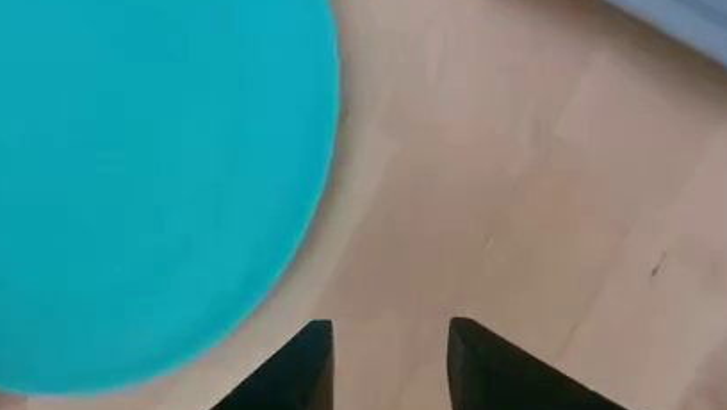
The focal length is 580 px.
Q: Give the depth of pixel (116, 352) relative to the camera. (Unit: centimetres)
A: Estimated at 22.8 centimetres.
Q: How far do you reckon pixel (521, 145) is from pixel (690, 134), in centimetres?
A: My estimate is 6.3 centimetres.
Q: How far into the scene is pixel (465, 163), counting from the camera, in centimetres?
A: Depth: 23.2 centimetres.
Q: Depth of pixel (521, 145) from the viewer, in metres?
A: Pixel (521, 145) sits about 0.231 metres away.
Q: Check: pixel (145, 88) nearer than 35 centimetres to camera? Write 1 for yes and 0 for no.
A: 1
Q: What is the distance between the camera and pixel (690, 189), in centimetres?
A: 22.8 centimetres.
